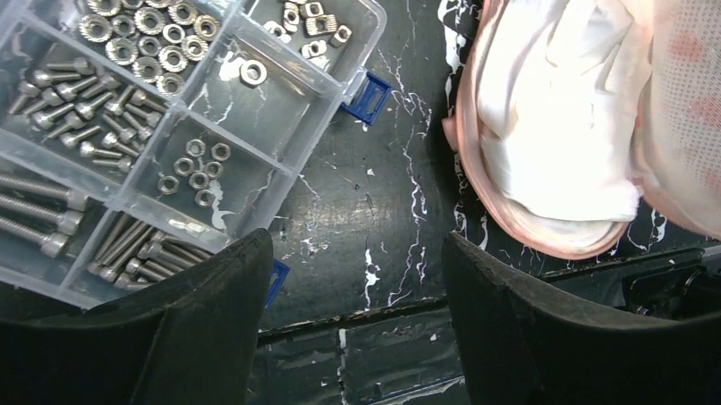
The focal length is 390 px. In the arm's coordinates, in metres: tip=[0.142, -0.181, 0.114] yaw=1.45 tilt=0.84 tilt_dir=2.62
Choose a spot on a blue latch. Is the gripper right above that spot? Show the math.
Blue latch: at (369, 101)
Where the gripper would land: (293, 205)
Offset right in the image ≈ 0.037 m
Offset up in the image ≈ 0.061 m
Image right, in the arm's axes = (cos(yaw), sin(yaw)) = (cos(1.45), sin(1.45)) = (0.121, 0.993)
Image up, in the arm's axes = (-sin(yaw), cos(yaw)) = (-0.993, 0.121)
Move = offset right × image right + offset up × image up = 0.037 × (0.121, 0.993) + 0.061 × (-0.993, 0.121) = (-0.056, 0.044) m
Target = tip + move = (0.142, -0.181) + (-0.056, 0.044) = (0.086, -0.137) m
Distance to move = √((-0.056)² + 0.044²) = 0.071 m
Lined up (within 0.02 m)? 0.071 ≥ 0.02, so no
